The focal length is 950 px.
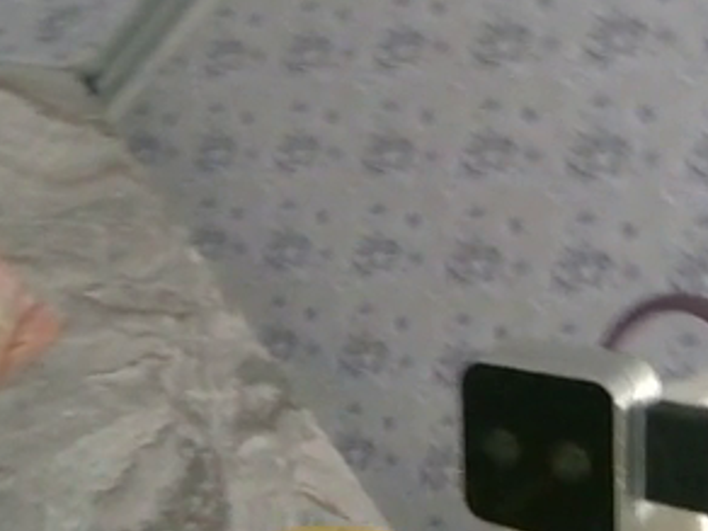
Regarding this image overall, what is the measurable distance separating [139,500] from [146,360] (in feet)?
0.39

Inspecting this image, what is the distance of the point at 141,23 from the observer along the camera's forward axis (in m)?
0.85

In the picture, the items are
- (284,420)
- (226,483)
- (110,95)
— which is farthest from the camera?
(110,95)

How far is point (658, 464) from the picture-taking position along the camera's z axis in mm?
201

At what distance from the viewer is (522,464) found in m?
0.20

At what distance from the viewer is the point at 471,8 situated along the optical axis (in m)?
0.73

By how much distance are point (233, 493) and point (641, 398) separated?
18.71 inches

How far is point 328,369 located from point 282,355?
0.152ft

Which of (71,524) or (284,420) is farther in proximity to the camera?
(284,420)

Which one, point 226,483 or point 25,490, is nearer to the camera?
point 25,490

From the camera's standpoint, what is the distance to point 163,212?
2.627 ft

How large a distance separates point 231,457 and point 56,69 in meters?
0.39

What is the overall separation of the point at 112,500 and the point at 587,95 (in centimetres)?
43.0

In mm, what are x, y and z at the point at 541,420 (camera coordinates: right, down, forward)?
(39, 32, 201)

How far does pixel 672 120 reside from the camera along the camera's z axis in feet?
2.20

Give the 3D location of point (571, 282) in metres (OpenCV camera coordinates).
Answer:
(0.160, 0.012, 0.714)

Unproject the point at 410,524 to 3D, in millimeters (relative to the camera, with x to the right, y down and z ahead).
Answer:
(46, 211, 789)

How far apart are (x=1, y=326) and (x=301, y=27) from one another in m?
0.44

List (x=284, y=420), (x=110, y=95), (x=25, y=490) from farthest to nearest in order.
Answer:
(x=110, y=95), (x=284, y=420), (x=25, y=490)

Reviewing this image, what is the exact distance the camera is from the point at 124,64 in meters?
0.87

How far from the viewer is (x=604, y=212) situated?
0.70 metres

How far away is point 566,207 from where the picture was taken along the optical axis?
0.71m
